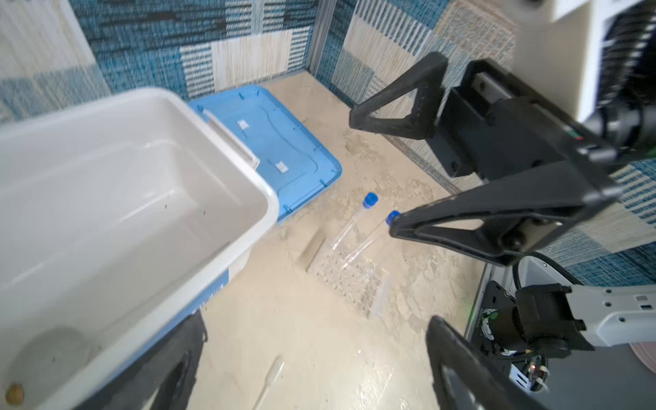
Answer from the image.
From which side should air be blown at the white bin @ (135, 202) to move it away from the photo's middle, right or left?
right
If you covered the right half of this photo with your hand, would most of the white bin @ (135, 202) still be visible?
yes
